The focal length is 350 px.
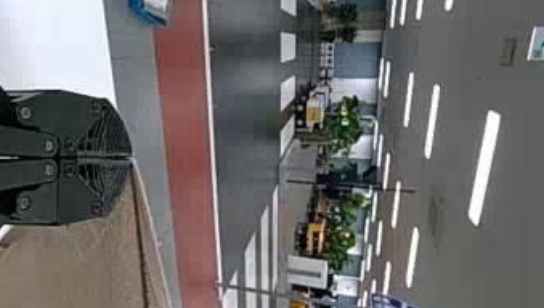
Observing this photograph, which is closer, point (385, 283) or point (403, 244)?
point (403, 244)

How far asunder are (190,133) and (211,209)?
899mm

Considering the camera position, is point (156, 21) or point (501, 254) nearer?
point (156, 21)

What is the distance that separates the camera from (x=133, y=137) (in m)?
1.95

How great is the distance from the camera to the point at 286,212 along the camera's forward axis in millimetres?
7821

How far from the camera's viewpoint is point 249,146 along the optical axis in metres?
4.63

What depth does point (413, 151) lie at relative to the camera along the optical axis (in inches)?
293.98

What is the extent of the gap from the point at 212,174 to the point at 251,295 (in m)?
2.77

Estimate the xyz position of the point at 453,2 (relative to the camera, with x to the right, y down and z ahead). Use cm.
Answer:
(271.1, -228.1, 540.8)

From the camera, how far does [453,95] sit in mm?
5139

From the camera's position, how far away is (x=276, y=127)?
6636mm

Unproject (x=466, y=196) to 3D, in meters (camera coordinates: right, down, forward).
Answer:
(2.335, 0.516, 4.347)

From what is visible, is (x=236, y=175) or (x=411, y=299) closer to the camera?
(x=236, y=175)

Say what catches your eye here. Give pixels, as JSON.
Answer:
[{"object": "towel", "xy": [58, 286]}]

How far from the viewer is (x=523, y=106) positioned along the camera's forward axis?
315.3 cm

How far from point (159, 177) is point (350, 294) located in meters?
15.24

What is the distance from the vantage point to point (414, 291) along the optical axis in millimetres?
6614

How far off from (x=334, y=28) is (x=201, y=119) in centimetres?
1269.5
